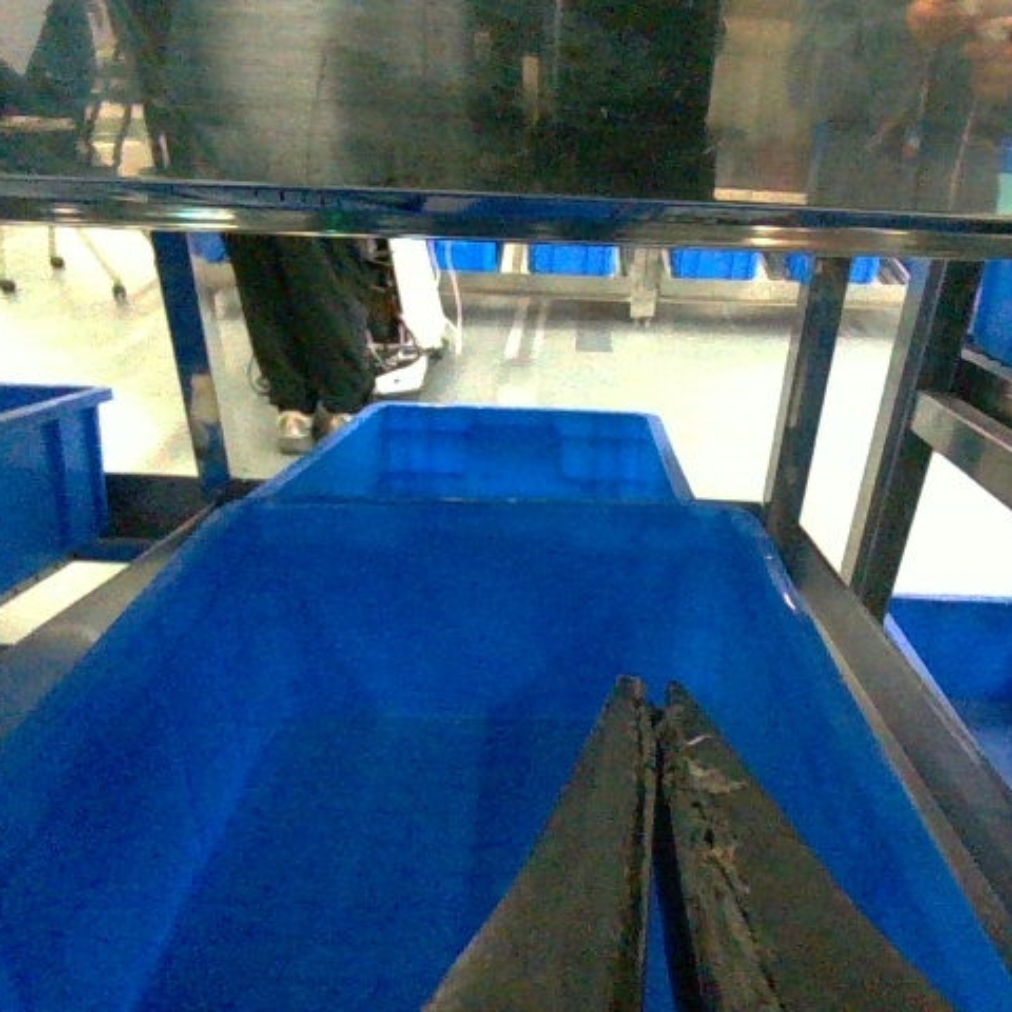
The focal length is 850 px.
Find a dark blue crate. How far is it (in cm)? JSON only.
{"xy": [422, 452], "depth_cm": 99.9}
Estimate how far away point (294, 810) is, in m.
0.500
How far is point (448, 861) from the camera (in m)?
0.478
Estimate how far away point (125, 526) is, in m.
0.952
